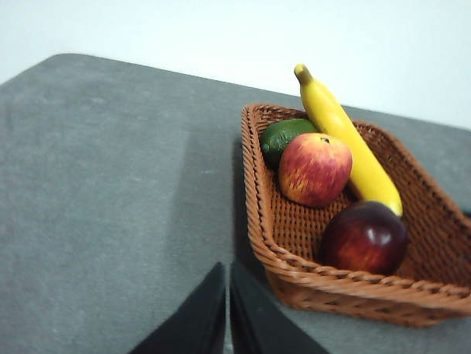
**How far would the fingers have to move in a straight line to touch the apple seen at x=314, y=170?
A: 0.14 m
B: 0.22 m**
B

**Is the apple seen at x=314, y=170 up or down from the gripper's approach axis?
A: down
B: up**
A

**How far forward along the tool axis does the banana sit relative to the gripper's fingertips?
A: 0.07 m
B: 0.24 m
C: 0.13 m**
B

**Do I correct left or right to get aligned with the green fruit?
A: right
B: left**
A

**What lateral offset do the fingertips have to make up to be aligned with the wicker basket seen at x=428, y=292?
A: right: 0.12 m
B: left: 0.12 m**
A

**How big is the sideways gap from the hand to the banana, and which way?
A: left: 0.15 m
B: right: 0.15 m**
B

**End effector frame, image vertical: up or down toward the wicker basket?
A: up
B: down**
B

